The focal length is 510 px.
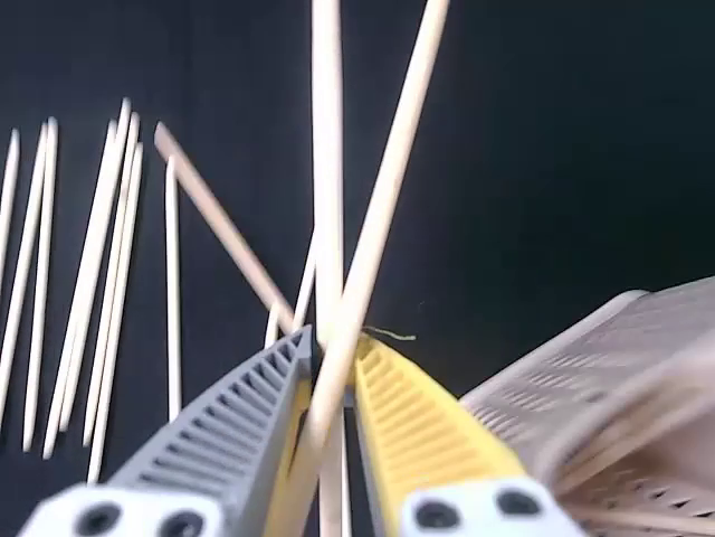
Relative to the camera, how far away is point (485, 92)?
1.148ft

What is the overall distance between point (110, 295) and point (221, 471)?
0.275 metres

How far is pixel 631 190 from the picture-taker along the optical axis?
331mm

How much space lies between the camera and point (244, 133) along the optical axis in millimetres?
349

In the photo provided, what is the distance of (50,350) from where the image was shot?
1.049 ft

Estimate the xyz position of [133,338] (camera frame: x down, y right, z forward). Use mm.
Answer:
(48, -133, 320)

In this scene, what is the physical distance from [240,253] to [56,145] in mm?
152

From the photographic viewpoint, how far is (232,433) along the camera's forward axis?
0.093m

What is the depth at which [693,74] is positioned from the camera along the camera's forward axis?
347 millimetres

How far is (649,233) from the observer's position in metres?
0.324

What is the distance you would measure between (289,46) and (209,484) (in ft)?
1.110

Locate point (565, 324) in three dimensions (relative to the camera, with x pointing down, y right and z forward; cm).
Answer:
(3.9, 13.5, 31.3)

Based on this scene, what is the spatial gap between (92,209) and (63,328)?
7.9 cm

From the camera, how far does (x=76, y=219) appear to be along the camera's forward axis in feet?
1.111

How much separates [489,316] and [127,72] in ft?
0.983

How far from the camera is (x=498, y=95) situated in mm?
349

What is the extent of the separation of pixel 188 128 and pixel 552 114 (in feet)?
0.814

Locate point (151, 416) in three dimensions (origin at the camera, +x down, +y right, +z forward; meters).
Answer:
(0.093, -0.117, 0.308)
